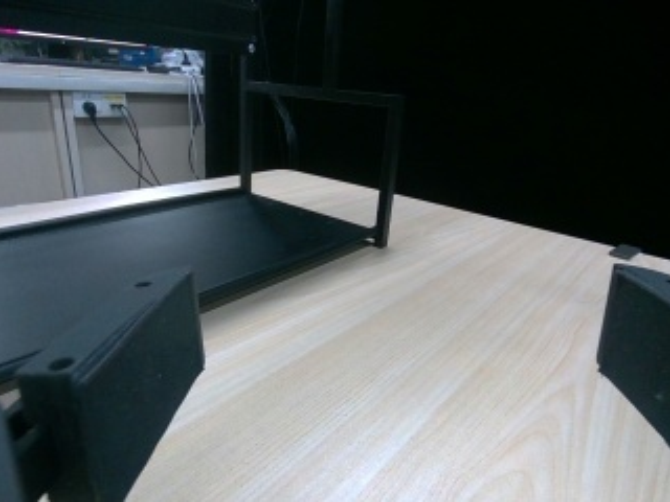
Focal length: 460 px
Q: Which is nearer in depth, the spot at pixel (359,137) or the spot at pixel (32,247)?
1. the spot at pixel (32,247)
2. the spot at pixel (359,137)
A: 1.
Q: Which is nearer in depth, the spot at pixel (229,113) or the spot at pixel (645,425)?
1. the spot at pixel (229,113)
2. the spot at pixel (645,425)
A: 2.
Q: Which is nearer in depth, the spot at pixel (578,298) or the spot at pixel (386,61)?
1. the spot at pixel (578,298)
2. the spot at pixel (386,61)
A: 1.
Q: Range to the spot at pixel (384,279)?
1. 0.334 m
2. 2.703 m
3. 0.670 m
4. 1.346 m
A: 1.
